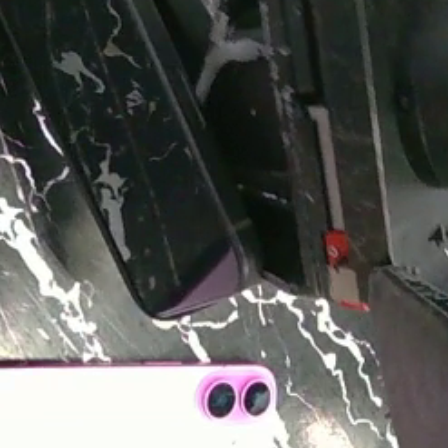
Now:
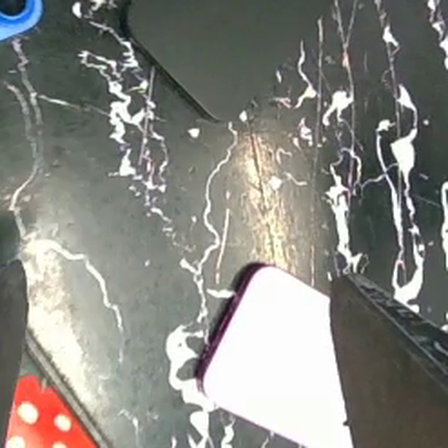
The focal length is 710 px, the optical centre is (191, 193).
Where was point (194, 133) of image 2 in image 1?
out of view
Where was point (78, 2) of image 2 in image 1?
out of view
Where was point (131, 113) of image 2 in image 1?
out of view
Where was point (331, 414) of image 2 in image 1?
out of view
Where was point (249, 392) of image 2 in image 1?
out of view
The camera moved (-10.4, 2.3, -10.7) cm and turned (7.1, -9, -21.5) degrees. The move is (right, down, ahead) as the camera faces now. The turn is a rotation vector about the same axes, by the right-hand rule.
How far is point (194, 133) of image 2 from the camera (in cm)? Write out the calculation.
Same point in image 1: out of view, so can't triangulate
Estimated depth: about 32.8 cm
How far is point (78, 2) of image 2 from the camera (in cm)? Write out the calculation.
Same point in image 1: out of view, so can't triangulate
Estimated depth: about 30.5 cm
